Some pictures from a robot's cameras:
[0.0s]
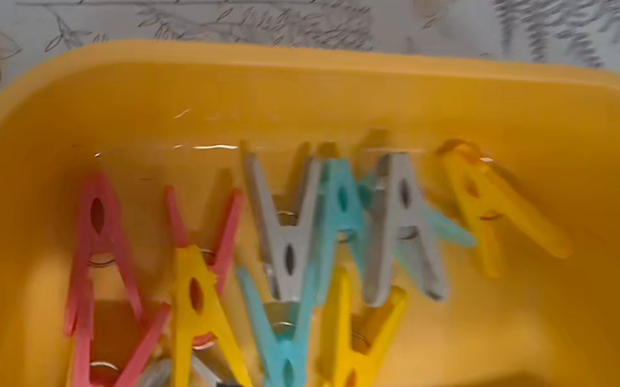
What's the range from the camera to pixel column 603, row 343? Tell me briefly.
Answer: 0.231 meters from the camera.
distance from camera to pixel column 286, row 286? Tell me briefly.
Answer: Estimated at 0.171 meters.
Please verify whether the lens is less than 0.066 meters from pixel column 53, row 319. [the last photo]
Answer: no
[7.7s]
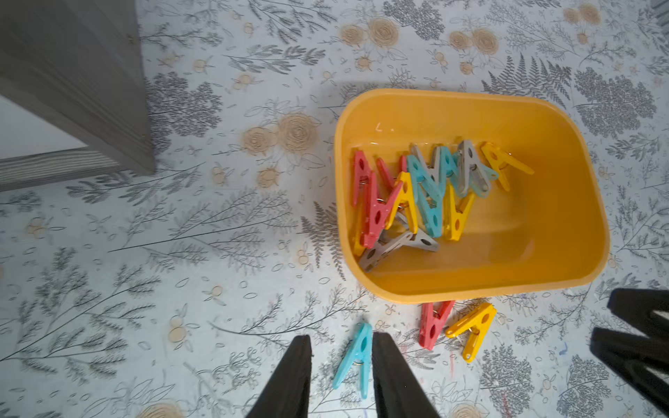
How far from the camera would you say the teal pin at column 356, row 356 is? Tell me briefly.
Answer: Approximately 0.208 meters.
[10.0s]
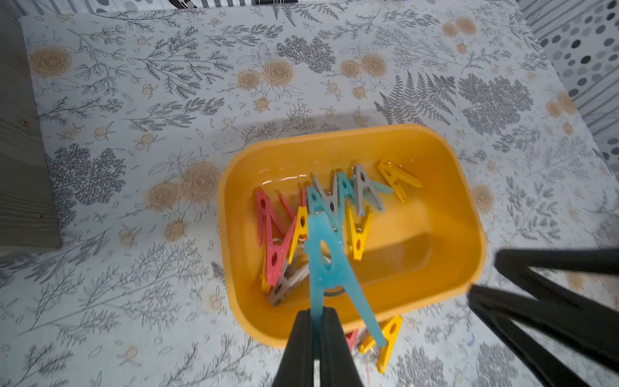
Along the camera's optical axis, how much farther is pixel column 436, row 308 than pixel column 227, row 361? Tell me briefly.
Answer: My estimate is 0.043 meters.
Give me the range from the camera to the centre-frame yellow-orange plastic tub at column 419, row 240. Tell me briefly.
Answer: Looks like 0.266 meters.
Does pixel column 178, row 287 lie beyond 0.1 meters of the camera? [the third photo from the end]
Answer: yes
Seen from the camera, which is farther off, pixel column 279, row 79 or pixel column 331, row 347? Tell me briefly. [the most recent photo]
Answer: It would be pixel column 279, row 79.
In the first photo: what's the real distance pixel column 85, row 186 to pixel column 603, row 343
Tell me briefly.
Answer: Just about 0.230 meters.
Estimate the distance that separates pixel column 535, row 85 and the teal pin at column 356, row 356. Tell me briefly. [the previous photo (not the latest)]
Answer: Approximately 0.384 meters.
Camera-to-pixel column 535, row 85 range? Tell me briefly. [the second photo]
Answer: Depth: 0.311 meters.
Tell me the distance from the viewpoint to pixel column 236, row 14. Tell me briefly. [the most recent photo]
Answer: 0.310 meters from the camera.
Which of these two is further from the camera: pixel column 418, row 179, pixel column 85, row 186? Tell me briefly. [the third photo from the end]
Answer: Pixel column 418, row 179 is farther.
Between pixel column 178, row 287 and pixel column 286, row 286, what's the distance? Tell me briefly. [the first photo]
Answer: ~0.042 meters
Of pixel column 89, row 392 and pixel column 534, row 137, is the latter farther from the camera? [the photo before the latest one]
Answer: yes
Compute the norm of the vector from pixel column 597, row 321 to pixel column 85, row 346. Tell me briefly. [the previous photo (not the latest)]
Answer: ~0.487 meters
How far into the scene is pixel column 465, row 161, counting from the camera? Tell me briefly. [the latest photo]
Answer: I'd estimate 0.310 meters.
